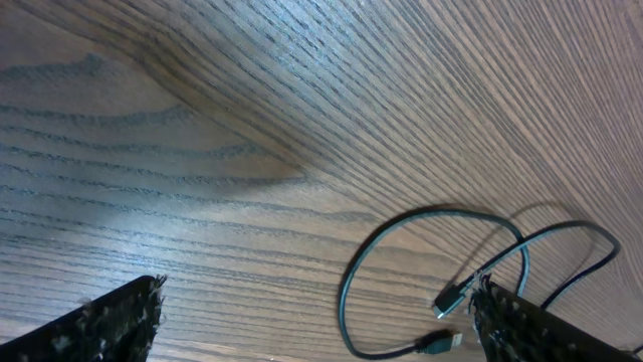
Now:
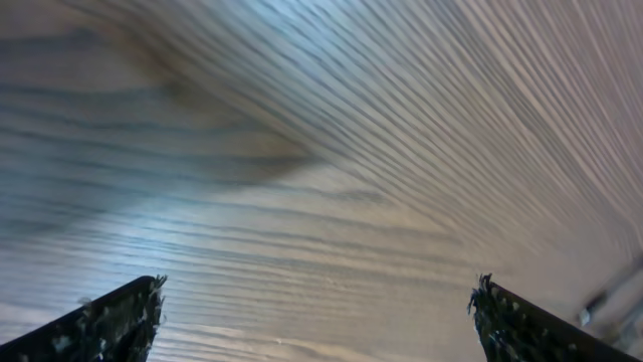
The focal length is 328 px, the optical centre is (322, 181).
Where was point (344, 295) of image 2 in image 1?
[336, 312]
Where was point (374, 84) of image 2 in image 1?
[369, 111]
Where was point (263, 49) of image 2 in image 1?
[263, 77]
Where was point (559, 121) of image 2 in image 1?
[547, 146]
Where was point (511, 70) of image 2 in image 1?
[501, 99]
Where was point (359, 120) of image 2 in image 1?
[354, 144]
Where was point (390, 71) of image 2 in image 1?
[384, 99]
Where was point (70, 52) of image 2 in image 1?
[80, 79]
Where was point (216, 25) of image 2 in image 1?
[219, 55]
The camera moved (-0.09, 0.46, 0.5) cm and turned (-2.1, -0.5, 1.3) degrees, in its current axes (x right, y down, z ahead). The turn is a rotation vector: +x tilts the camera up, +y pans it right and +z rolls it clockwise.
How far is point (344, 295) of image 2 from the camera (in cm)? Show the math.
Match in image 1: (336, 312)
Lens distortion: small
With the camera's turn undone = (336, 312) rotated by (2.1, 0.5, -1.3) degrees = (341, 298)
Disparity in x = 341 - 344 = -3 px, too small to triangulate
Depth ≈ 21.9 cm
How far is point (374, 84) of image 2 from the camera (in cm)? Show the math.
Match in image 1: (369, 111)
Lens distortion: small
With the camera's turn undone = (369, 111) rotated by (2.1, 0.5, -1.3) degrees = (371, 97)
Disparity in y = 97 - 84 = 13 px
Pixels from centre = 97 - 181 = -84 px
Depth = (focal length × move down - pixels from centre × move ahead) / disparity = (328 × 0.46 - (-84) × 0.5) / 13 = (150.88 - (-42)) / 13 = 192.88 / 13 = 14.8 cm
